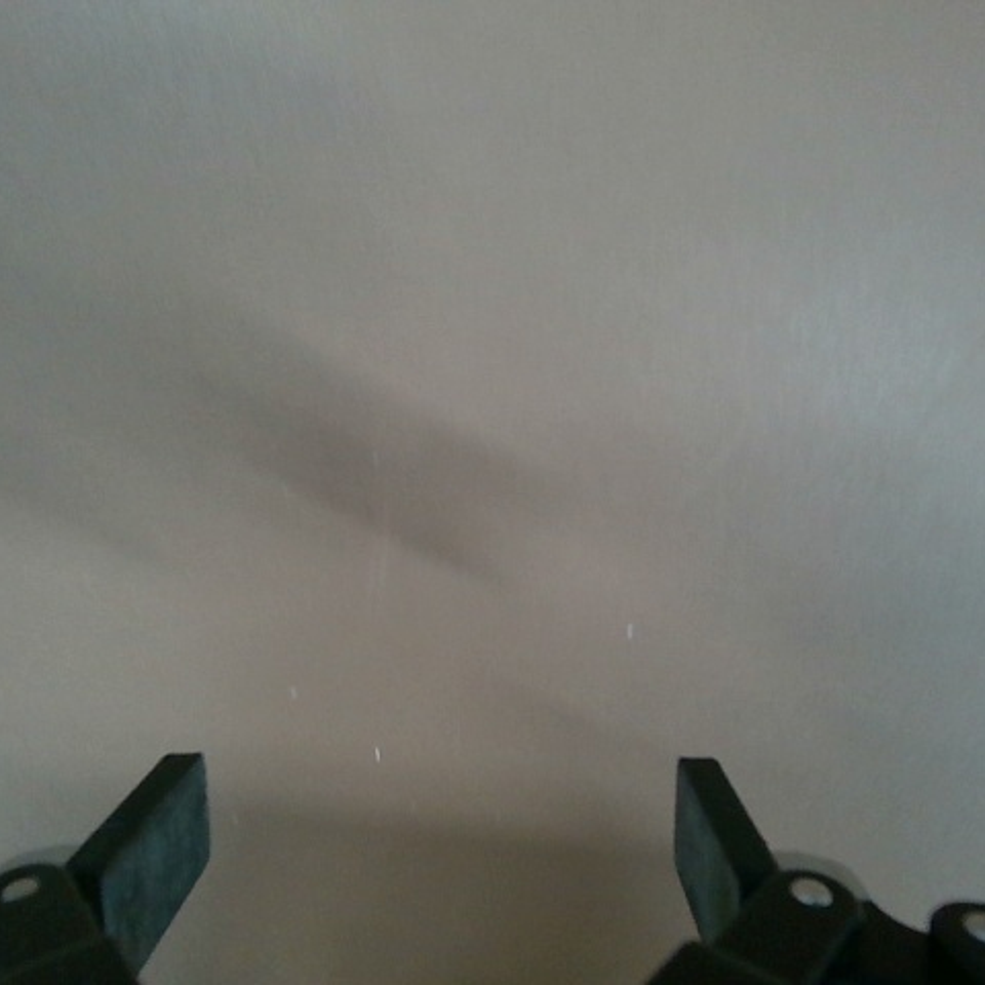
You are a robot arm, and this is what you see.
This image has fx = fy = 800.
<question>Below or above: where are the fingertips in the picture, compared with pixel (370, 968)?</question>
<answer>In the picture, the fingertips are above pixel (370, 968).</answer>
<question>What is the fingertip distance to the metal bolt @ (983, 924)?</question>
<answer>About 0.099 m from the metal bolt @ (983, 924).</answer>
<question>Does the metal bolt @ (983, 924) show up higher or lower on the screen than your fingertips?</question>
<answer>The metal bolt @ (983, 924) is lower in the frame.</answer>
